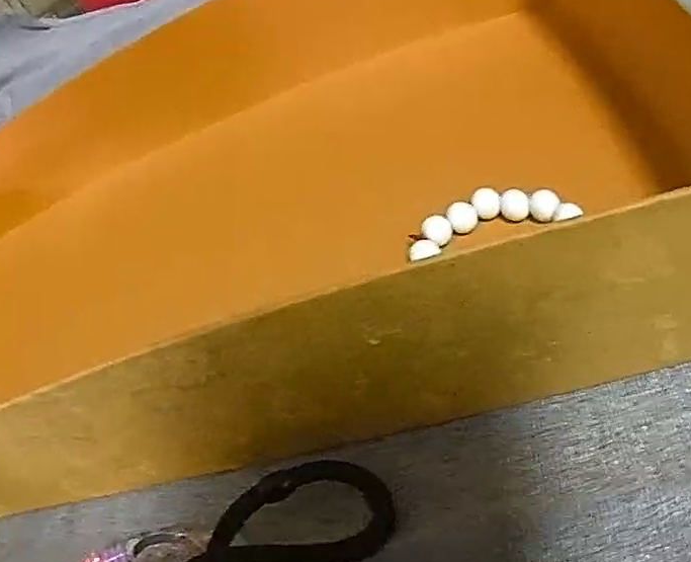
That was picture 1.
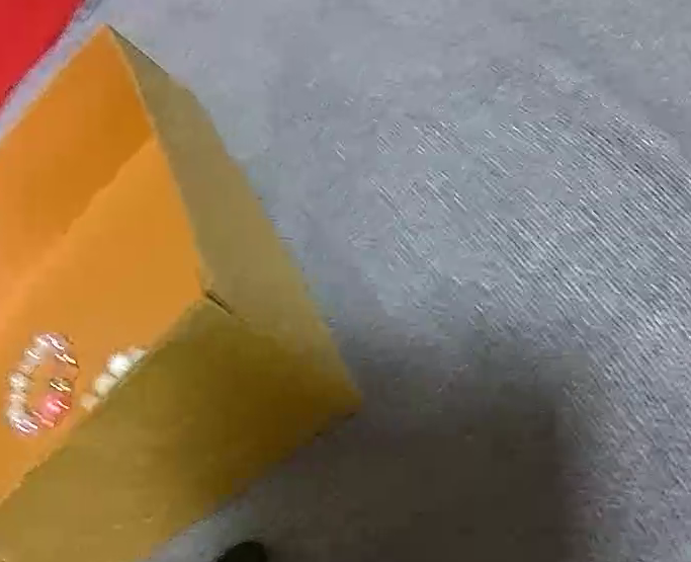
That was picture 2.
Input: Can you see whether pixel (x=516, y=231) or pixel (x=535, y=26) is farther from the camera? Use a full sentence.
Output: From the camera's viewpoint, the farther of pixel (x=516, y=231) and pixel (x=535, y=26) is pixel (x=535, y=26).
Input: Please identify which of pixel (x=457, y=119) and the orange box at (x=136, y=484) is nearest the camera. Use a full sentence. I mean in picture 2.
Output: Measured from the camera, the closer of pixel (x=457, y=119) and the orange box at (x=136, y=484) is the orange box at (x=136, y=484).
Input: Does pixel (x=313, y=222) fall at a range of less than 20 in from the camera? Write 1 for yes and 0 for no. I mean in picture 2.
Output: 1
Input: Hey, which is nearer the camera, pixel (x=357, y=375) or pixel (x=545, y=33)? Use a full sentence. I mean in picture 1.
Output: From the camera's viewpoint, the closer of pixel (x=357, y=375) and pixel (x=545, y=33) is pixel (x=357, y=375).
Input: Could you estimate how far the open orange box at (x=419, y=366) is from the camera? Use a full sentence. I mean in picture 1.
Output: The open orange box at (x=419, y=366) sits 5 in from the camera.
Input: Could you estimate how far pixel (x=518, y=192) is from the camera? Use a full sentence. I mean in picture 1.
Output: The camera depth at pixel (x=518, y=192) is 7 in.
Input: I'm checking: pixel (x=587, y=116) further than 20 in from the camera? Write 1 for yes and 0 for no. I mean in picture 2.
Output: 0
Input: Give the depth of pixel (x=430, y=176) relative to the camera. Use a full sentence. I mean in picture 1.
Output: Looking through the camera, pixel (x=430, y=176) is about 9 in away.
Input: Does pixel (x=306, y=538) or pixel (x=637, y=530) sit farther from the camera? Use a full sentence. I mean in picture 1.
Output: Of pixel (x=306, y=538) and pixel (x=637, y=530), the more distant from the viewpoint is pixel (x=306, y=538).
